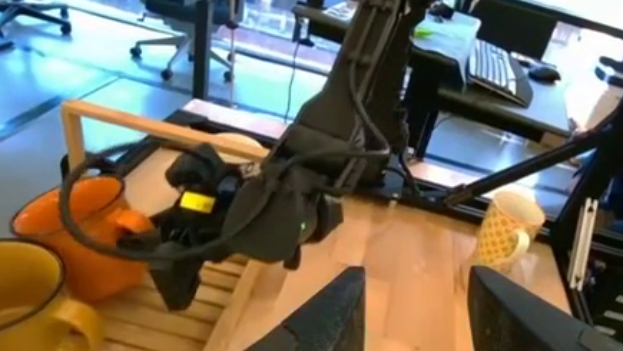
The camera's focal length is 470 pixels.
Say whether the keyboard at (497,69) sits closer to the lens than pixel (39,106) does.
yes

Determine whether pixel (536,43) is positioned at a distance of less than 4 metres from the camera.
yes

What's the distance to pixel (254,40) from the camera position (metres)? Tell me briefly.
By my estimate, pixel (254,40) is 3.57 metres from the camera.

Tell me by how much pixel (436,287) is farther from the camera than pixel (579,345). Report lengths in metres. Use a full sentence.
From the viewpoint, pixel (436,287) is farther than pixel (579,345) by approximately 0.60 metres.

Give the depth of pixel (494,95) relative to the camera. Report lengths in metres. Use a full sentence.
The distance from the camera to pixel (494,95) comes out to 1.22 metres.

